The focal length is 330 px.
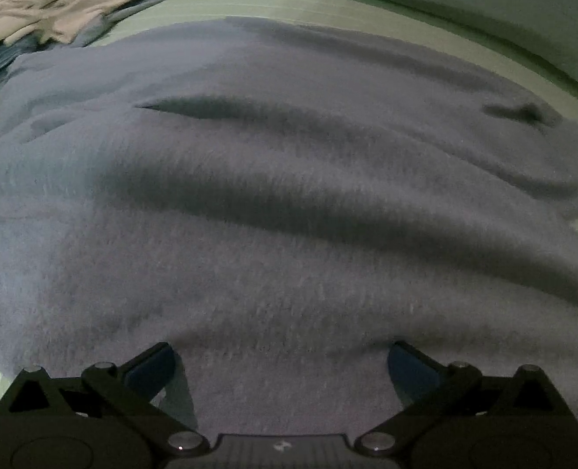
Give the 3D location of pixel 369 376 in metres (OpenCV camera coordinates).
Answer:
(0.036, 0.061, 0.130)

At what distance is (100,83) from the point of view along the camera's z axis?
0.855ft

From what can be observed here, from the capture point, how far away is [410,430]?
0.194 feet

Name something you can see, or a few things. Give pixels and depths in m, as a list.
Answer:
- grey sweater [282, 213]: 0.166 m

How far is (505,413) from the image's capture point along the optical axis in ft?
0.195

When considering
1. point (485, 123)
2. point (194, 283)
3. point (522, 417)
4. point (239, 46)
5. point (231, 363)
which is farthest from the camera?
point (239, 46)

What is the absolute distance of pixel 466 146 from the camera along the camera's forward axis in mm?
212

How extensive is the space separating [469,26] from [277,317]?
20.18 inches

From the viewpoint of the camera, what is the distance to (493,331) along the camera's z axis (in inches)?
5.58

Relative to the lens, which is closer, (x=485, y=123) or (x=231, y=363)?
(x=231, y=363)

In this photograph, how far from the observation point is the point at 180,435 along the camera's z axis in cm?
5.6

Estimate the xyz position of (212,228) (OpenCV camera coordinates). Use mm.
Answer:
(-40, -3, 167)

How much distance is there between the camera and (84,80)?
0.262 metres

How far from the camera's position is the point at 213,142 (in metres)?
0.180

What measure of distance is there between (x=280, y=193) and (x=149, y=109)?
109 millimetres

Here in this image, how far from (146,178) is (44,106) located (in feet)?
0.632

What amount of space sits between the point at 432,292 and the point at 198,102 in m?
0.174

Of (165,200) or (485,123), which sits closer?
(165,200)
